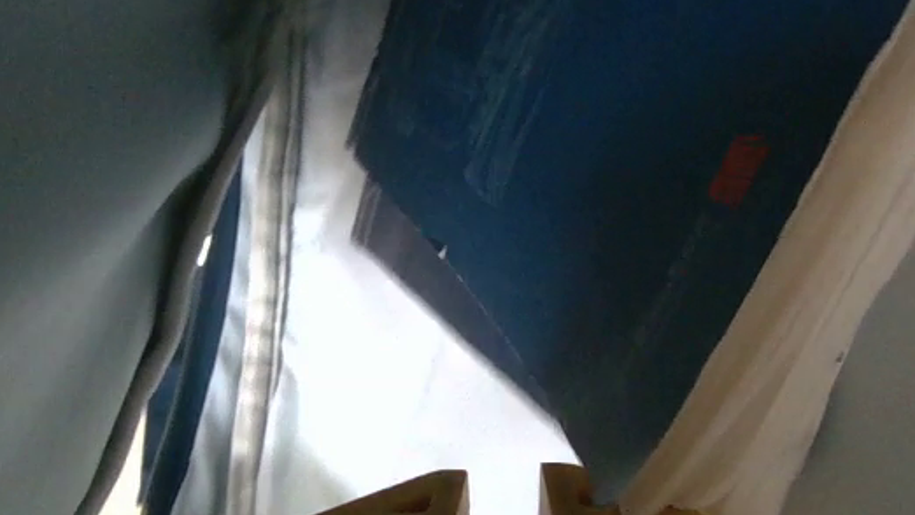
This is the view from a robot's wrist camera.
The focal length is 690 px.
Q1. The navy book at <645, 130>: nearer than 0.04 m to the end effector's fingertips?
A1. No.

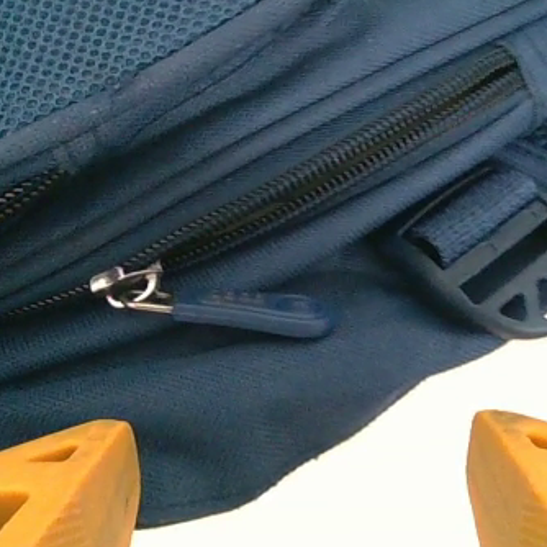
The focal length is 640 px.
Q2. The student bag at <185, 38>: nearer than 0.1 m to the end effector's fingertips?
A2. Yes.

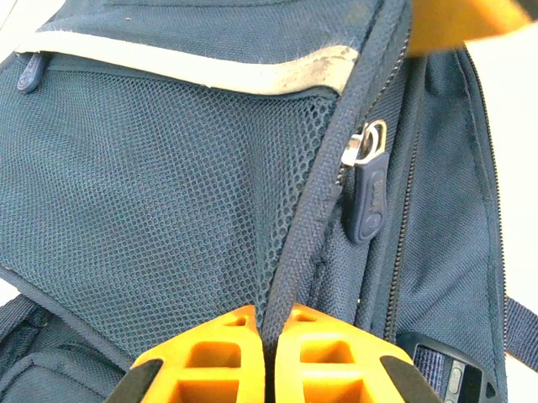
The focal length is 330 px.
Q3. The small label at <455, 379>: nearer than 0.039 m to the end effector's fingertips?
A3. No.

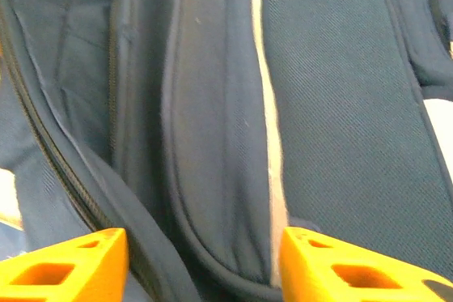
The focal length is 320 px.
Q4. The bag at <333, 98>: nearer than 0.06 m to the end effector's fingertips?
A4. No.

